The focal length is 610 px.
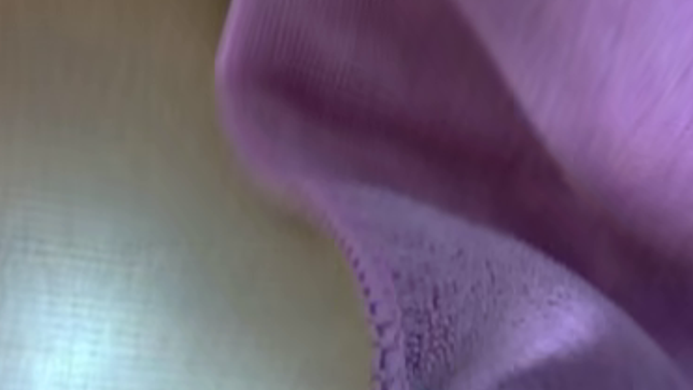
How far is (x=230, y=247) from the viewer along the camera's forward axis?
0.608 ft

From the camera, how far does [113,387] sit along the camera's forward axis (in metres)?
0.185

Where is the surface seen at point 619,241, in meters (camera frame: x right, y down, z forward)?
(0.095, 0.016, 0.202)

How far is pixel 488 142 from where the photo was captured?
7.54 inches

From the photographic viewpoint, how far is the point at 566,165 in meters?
0.196

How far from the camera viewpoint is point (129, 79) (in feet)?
0.570

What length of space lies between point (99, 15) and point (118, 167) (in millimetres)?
41

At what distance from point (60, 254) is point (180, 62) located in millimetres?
64

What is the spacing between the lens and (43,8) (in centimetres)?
16.8

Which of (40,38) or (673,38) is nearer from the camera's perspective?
(40,38)

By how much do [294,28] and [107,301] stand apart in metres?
0.096

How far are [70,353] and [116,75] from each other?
0.267ft

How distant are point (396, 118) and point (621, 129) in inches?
3.03

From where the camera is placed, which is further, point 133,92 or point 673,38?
point 673,38

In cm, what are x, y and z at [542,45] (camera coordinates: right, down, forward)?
(6.3, -4.8, 19.0)

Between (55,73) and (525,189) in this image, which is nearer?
(55,73)

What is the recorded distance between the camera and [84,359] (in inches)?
7.18

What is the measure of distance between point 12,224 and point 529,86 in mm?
157

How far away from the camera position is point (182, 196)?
0.181 metres

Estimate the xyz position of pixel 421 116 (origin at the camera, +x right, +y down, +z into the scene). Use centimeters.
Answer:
(2.4, -2.4, 18.7)

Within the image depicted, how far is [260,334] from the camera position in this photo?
0.627ft
